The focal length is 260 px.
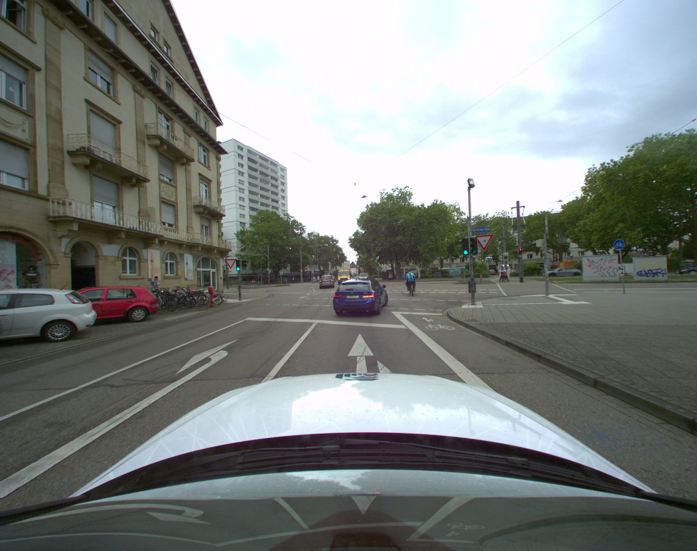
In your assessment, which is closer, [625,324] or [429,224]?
[625,324]

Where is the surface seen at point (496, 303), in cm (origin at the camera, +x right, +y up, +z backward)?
(681, -138, -1242)

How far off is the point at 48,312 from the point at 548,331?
13109 mm

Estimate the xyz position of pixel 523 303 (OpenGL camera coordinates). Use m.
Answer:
(7.74, -1.30, -11.85)

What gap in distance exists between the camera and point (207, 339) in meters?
7.11

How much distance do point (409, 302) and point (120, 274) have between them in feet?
57.2

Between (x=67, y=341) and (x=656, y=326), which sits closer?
(x=656, y=326)

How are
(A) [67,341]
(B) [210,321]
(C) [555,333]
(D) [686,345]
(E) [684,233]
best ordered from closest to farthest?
1. (D) [686,345]
2. (C) [555,333]
3. (A) [67,341]
4. (B) [210,321]
5. (E) [684,233]

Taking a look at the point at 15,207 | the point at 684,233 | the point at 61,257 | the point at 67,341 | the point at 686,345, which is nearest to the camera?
the point at 686,345

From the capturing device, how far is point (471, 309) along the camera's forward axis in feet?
33.4

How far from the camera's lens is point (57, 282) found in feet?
41.3

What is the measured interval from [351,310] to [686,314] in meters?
9.19

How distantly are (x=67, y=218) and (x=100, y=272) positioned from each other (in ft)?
11.7

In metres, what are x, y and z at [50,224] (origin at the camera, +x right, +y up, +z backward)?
(-14.38, 2.32, -12.38)

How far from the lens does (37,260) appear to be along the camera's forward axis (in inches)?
473

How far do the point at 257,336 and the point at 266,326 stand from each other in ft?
5.32

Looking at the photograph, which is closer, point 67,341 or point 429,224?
point 67,341

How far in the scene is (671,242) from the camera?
45.9 m

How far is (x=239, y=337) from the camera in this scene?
7.04m

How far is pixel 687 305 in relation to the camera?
27.0ft

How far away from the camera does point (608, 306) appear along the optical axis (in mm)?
8973

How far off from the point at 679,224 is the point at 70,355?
7071 centimetres

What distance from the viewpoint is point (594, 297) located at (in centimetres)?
1250
